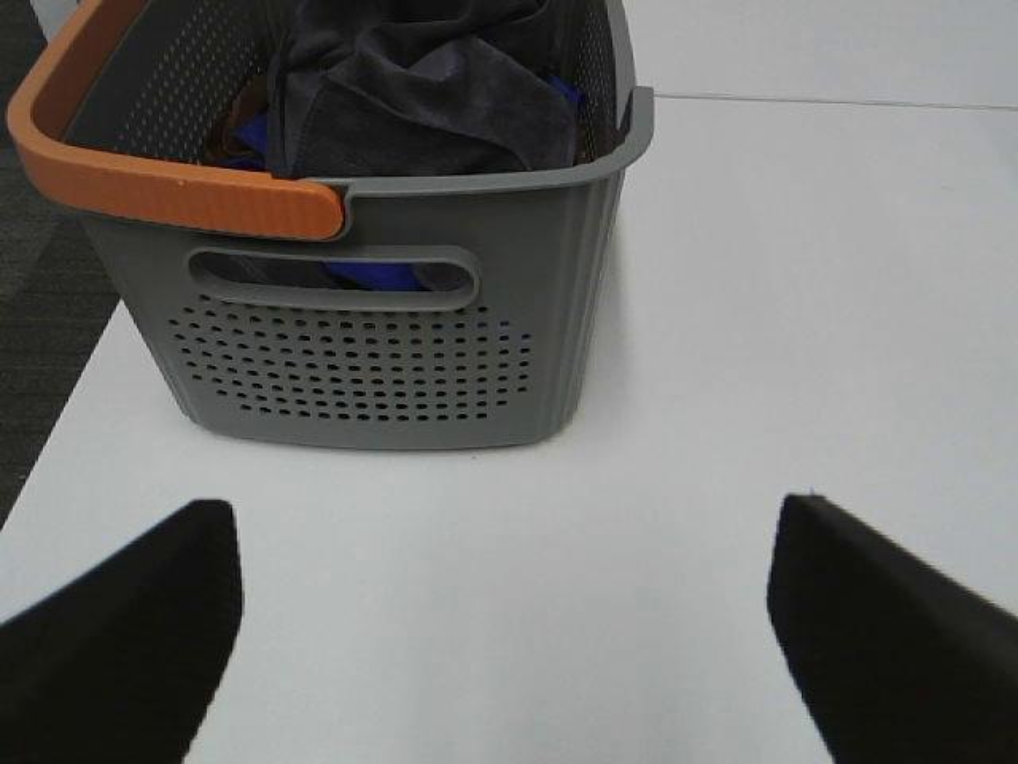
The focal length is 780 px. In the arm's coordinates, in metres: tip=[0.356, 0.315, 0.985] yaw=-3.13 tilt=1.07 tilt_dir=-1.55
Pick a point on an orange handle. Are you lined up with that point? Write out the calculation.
Orange handle: at (161, 177)
Where the gripper would land if it went straight down: below the image
Offset right in the image ≈ -0.123 m
Offset up in the image ≈ 0.177 m
Image right, in the arm's axes = (cos(yaw), sin(yaw)) = (cos(-3.13), sin(-3.13)) = (-1.000, -0.012)
Image up, in the arm's axes = (-sin(yaw), cos(yaw)) = (0.012, -1.000)
Move = offset right × image right + offset up × image up = -0.123 × (-1.000, -0.012) + 0.177 × (0.012, -1.000) = (0.125, -0.176) m
New position = tip + move = (0.356, 0.315) + (0.125, -0.176) = (0.481, 0.139) m
Length of the move = √(0.125² + (-0.176)²) = 0.216 m
Lined up (within 0.02 m)? 0.216 ≥ 0.02, so no
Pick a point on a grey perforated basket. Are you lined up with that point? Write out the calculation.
Grey perforated basket: at (384, 352)
Where the gripper would land if it went straight down: below the image
Offset right in the image ≈ -0.054 m
Offset up in the image ≈ 0.181 m
Image right, in the arm's axes = (cos(yaw), sin(yaw)) = (cos(-3.13), sin(-3.13)) = (-1.000, -0.012)
Image up, in the arm's axes = (-sin(yaw), cos(yaw)) = (0.012, -1.000)
Move = offset right × image right + offset up × image up = -0.054 × (-1.000, -0.012) + 0.181 × (0.012, -1.000) = (0.056, -0.180) m
New position = tip + move = (0.356, 0.315) + (0.056, -0.180) = (0.412, 0.135) m
Length of the move = √(0.056² + (-0.180)²) = 0.189 m
Lined up (within 0.02 m)? 0.189 ≥ 0.02, so no
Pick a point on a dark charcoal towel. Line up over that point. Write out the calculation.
Dark charcoal towel: at (422, 96)
Where the gripper would land if it went straight down: below the image
Offset right in the image ≈ -0.051 m
Offset up in the image ≈ 0.397 m
Image right, in the arm's axes = (cos(yaw), sin(yaw)) = (cos(-3.13), sin(-3.13)) = (-1.000, -0.012)
Image up, in the arm's axes = (-sin(yaw), cos(yaw)) = (0.012, -1.000)
Move = offset right × image right + offset up × image up = -0.051 × (-1.000, -0.012) + 0.397 × (0.012, -1.000) = (0.056, -0.396) m
New position = tip + move = (0.356, 0.315) + (0.056, -0.396) = (0.412, -0.081) m
Length of the move = √(0.056² + (-0.396)²) = 0.400 m
Lined up before moving (within 0.02 m)? 0.400 ≥ 0.02, so no
